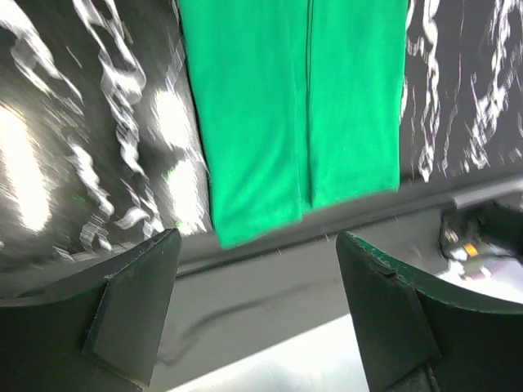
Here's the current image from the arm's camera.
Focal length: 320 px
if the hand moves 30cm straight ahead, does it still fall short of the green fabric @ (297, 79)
no
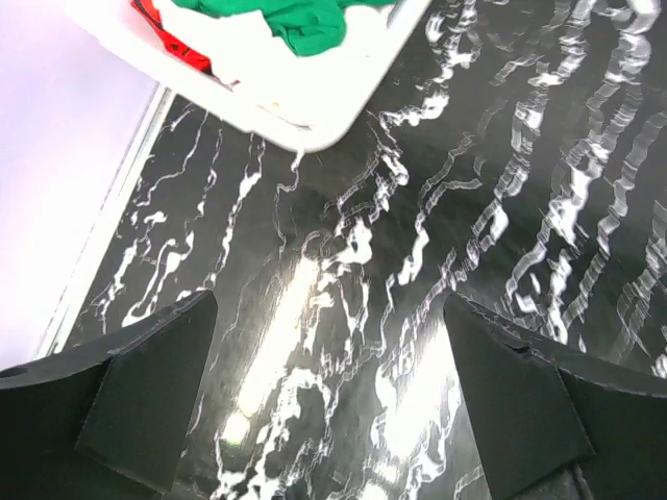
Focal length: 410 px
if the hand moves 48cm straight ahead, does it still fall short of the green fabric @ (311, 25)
no
